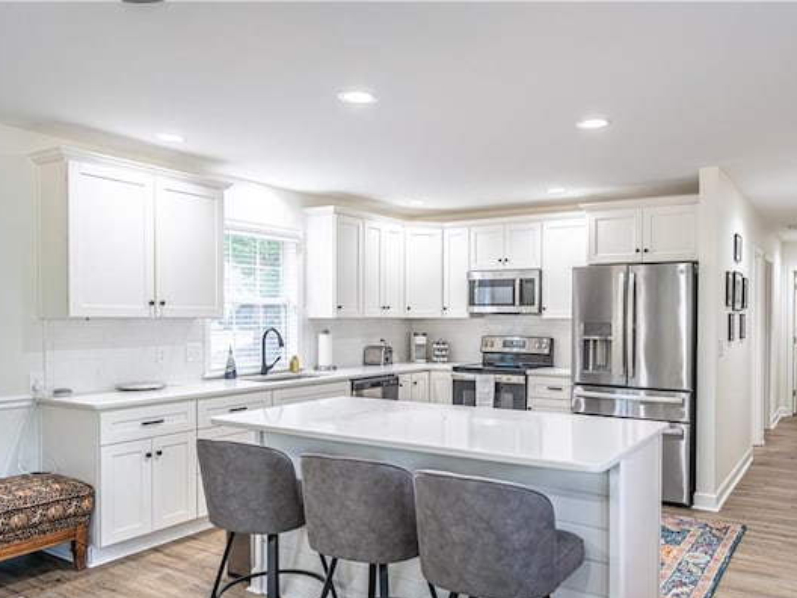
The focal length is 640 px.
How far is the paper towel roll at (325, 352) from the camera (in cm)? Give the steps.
Endpoints: (323, 329), (325, 370)
Physical span ≈ 36.1 cm
Span in the image = √((325 − 323)² + (370 − 329)²) = 41 px
Distance = focal length × physical span / span in the image = 640 × 36.1 / 41 = 563.5 cm
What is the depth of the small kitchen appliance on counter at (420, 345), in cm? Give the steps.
Endpoints: (419, 332), (419, 363)
Physical span ≈ 33.0 cm
Span in the image = 363 − 332 = 31 px
Distance = focal length × physical span / span in the image = 640 × 33.0 / 31 = 681.3 cm
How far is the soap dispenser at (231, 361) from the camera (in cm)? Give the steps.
Endpoints: (230, 347), (230, 379)
Physical span ≈ 24.5 cm
Span in the image = 379 − 347 = 32 px
Distance = focal length × physical span / span in the image = 640 × 24.5 / 32 = 490.0 cm
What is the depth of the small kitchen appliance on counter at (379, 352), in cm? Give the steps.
Endpoints: (362, 352), (393, 352)
Physical span ≈ 30.1 cm
Span in the image = 393 − 362 = 31 px
Distance = focal length × physical span / span in the image = 640 × 30.1 / 31 = 621.4 cm
